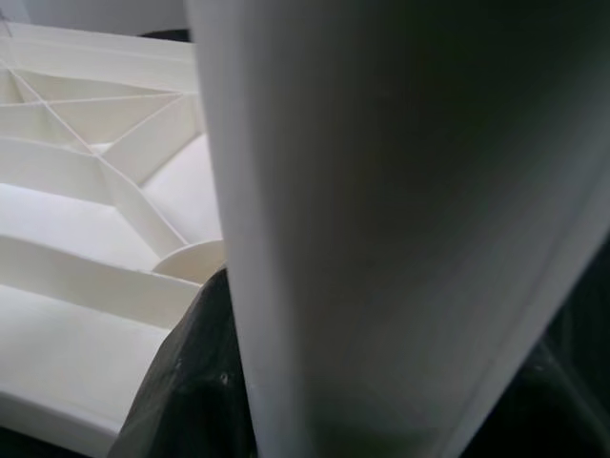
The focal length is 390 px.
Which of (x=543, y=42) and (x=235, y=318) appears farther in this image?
(x=235, y=318)

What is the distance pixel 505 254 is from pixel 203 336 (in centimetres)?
4.6

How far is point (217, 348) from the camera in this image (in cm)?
5.9

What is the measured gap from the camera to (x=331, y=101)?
0.043 m

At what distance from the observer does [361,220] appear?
4.9 cm

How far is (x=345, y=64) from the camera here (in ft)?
0.134

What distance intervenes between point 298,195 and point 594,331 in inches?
2.07

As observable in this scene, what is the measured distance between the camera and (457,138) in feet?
0.141

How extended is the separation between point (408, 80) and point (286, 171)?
1.8cm

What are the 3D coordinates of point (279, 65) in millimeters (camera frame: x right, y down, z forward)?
(-3, -18, 43)

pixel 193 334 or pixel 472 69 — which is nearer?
pixel 472 69

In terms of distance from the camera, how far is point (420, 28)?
0.038 metres

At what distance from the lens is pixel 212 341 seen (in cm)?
6.0

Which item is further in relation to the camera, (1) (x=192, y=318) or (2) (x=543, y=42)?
(1) (x=192, y=318)

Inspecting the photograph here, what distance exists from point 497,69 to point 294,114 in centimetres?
2.2

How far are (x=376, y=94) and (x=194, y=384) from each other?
1.78 inches

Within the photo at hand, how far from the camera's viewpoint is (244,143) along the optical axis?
50mm

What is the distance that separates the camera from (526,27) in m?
0.038

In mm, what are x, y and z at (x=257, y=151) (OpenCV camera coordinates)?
(-6, -9, 49)

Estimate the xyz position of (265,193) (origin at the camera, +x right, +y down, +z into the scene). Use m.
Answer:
(-0.005, -0.004, 0.052)

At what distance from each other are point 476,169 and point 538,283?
0.088 ft
